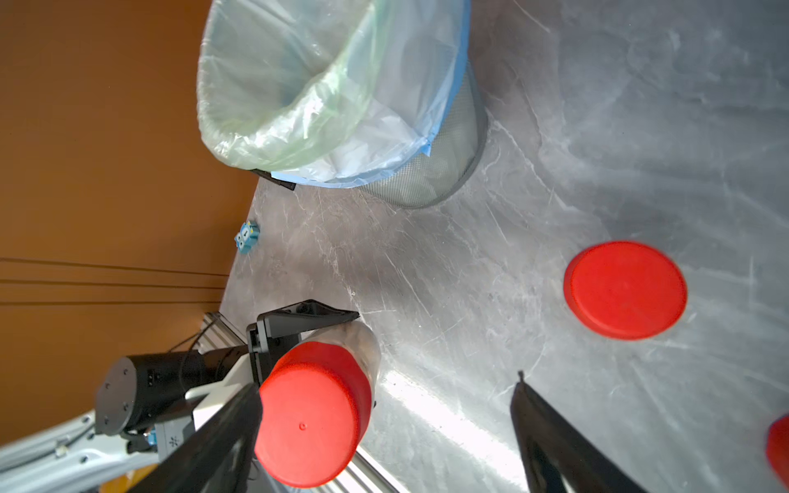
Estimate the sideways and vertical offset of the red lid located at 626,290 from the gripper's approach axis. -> 17.0 cm to the right, 3.0 cm down
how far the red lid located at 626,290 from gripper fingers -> roughly 20.0 cm
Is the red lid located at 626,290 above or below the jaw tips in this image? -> above
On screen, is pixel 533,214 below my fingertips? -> no
